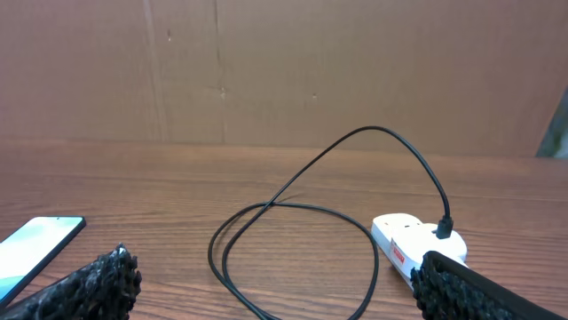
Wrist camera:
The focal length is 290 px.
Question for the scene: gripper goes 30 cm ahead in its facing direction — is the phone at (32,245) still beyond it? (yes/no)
No.
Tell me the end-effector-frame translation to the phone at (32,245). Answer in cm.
Go 30.2 cm left, 16.7 cm down and 19.6 cm forward.
